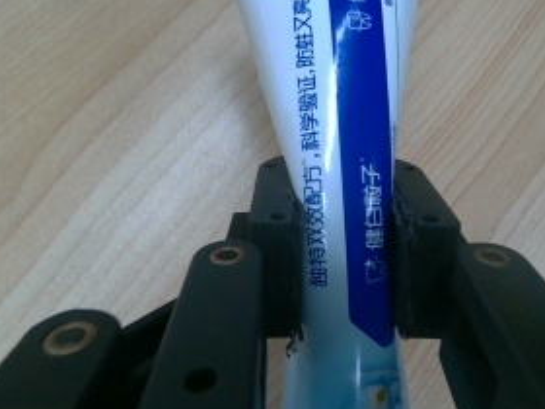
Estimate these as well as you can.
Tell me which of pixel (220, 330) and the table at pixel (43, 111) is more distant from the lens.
That's the table at pixel (43, 111).
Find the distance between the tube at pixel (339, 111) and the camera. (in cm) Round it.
Roughly 8 cm from the viewpoint.
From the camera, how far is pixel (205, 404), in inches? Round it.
I'd estimate 2 in.
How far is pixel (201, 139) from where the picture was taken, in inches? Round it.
It's about 6 in away.
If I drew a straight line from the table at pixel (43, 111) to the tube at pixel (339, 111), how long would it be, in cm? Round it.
roughly 11 cm
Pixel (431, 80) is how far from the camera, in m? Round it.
0.16 m, roughly.
